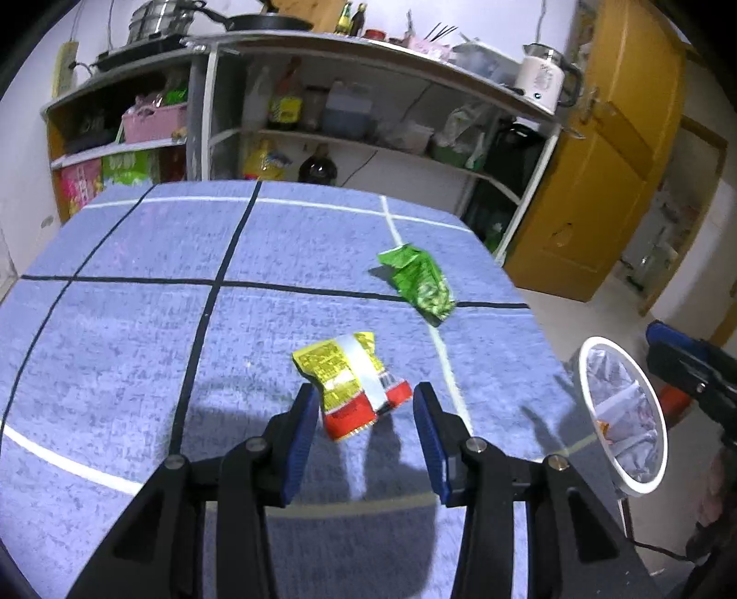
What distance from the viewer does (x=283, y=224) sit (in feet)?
0.904

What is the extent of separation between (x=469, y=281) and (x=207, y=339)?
24.4 cm

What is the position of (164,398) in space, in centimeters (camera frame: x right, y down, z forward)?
(-11.3, 4.6, 12.6)

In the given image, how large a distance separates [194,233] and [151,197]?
0.454 ft

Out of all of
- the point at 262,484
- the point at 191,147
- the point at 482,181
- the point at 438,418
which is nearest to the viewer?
the point at 262,484

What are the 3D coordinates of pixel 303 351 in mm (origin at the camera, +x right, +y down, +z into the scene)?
(-36, 21, 165)

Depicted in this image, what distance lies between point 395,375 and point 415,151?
997 mm

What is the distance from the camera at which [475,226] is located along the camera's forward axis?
114.1 centimetres

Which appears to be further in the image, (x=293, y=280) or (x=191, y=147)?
(x=191, y=147)

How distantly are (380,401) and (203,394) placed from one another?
9.9 centimetres

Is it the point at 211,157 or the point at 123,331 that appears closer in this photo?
the point at 123,331

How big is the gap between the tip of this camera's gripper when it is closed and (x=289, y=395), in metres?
0.048

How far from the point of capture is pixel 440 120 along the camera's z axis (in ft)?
3.097

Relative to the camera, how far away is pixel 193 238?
0.750 feet

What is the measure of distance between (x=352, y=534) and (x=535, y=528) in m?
0.091

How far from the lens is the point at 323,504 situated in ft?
0.371

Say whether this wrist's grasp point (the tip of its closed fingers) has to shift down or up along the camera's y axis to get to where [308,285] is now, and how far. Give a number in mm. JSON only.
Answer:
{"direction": "up", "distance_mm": 59}

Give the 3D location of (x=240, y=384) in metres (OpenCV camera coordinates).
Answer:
(-0.070, 0.039, 0.147)

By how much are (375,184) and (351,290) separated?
1.097 meters

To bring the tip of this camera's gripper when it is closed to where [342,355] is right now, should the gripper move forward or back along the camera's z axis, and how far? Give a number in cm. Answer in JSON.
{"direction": "forward", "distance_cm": 2.0}

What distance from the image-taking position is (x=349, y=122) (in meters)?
0.818

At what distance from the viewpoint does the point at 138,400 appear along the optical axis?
119mm

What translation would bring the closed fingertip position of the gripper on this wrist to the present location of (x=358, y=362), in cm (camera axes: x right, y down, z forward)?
(-0.3, -1.0, 1.8)

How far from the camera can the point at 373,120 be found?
0.855 metres

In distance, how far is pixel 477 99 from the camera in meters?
0.720

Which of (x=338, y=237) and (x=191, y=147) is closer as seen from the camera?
(x=338, y=237)

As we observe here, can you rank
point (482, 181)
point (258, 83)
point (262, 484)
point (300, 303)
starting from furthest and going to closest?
point (482, 181), point (258, 83), point (300, 303), point (262, 484)
